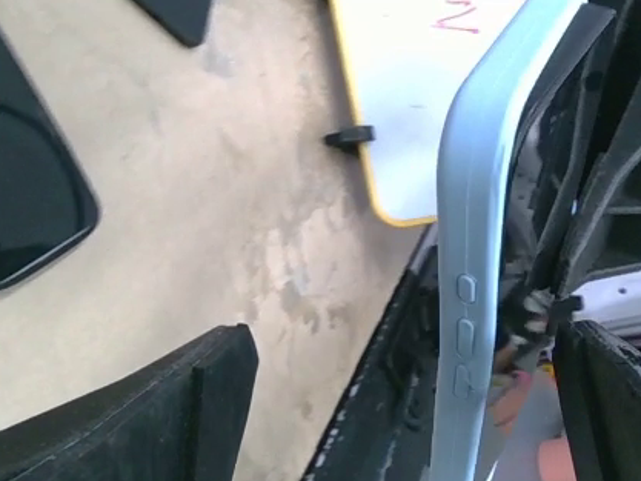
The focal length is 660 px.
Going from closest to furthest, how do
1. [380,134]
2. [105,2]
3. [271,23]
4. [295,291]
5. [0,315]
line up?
[0,315], [105,2], [295,291], [271,23], [380,134]

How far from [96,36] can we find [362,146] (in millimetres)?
248

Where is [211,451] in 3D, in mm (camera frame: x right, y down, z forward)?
(-19, 38, 126)

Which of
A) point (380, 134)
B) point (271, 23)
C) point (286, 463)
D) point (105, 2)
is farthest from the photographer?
point (380, 134)

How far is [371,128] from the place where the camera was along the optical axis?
0.56 m

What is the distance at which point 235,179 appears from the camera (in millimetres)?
451

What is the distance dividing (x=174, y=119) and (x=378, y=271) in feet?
0.81

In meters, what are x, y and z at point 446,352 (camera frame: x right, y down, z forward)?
(0.027, 0.023, 0.137)

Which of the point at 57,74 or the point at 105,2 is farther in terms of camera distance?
the point at 105,2

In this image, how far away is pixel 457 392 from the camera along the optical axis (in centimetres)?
14.2

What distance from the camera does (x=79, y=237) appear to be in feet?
1.06

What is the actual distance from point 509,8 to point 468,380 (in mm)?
540

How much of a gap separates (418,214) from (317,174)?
95 mm

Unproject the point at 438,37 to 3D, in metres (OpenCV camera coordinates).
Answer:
(0.108, -0.184, 0.586)

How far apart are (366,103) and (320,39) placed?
0.08 m

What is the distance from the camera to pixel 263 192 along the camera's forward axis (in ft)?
1.56

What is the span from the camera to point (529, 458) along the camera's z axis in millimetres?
800

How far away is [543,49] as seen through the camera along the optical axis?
11.8cm

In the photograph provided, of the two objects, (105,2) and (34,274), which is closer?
(34,274)

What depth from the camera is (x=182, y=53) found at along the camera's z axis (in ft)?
1.42

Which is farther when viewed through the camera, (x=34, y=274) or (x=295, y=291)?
(x=295, y=291)

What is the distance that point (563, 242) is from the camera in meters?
0.18

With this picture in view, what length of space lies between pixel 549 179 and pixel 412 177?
0.38 meters
